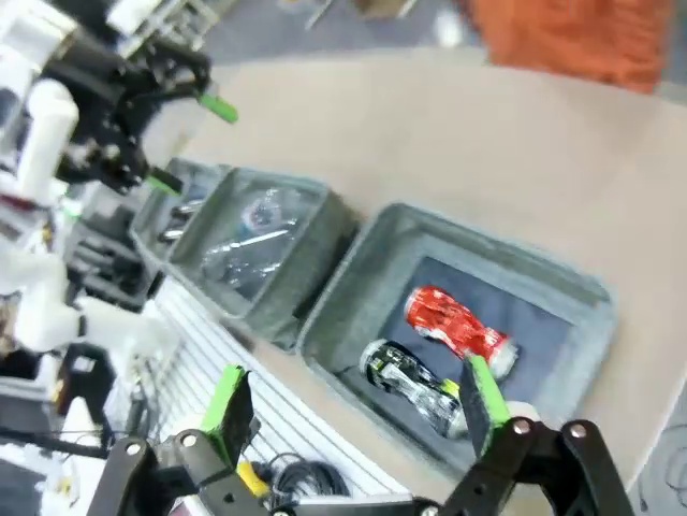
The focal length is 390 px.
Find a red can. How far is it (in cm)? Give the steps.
Location: (435, 314)
Edge pixels: (449, 347), (472, 315)
Span in pixels = sqrt((472 - 449)^2 + (347 - 315)^2) = 39 px
True span ≈ 4.2 cm
Depth = focal length * true span / span in pixels = 390 * 4.2 / 39 = 42.0 cm
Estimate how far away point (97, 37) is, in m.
3.86
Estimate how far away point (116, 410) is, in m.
0.93
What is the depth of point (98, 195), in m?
1.79
